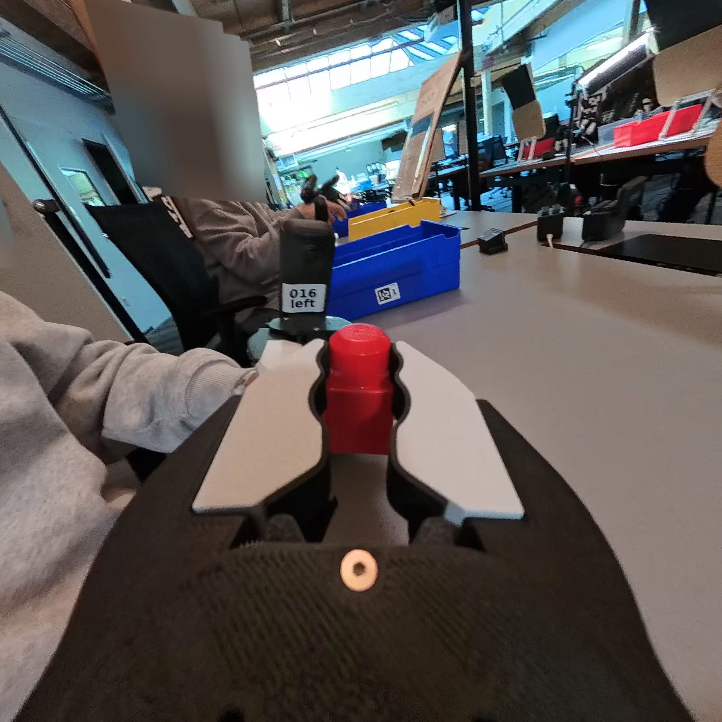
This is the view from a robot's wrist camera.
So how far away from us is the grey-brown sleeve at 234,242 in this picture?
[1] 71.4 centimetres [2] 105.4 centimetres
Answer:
[2]
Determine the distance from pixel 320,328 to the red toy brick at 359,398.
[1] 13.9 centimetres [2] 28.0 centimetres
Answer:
[1]
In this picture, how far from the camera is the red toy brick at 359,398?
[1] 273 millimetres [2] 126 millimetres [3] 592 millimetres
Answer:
[2]
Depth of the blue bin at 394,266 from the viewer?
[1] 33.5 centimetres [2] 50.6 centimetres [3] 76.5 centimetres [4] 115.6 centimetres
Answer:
[2]
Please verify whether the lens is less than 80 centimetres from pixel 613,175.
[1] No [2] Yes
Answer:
[1]
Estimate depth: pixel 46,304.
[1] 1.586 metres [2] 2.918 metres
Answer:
[2]
